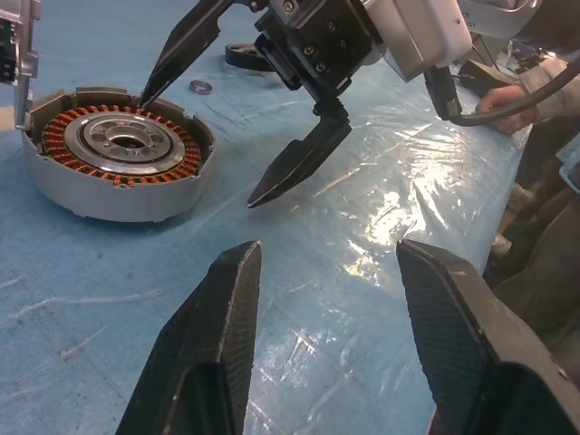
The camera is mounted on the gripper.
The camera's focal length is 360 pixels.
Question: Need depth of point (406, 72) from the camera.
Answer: Approx. 14.1 cm.

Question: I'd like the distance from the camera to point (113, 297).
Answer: Approx. 15.7 cm.

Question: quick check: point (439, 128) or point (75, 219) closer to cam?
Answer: Point (75, 219).

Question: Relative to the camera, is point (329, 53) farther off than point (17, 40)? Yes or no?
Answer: Yes.

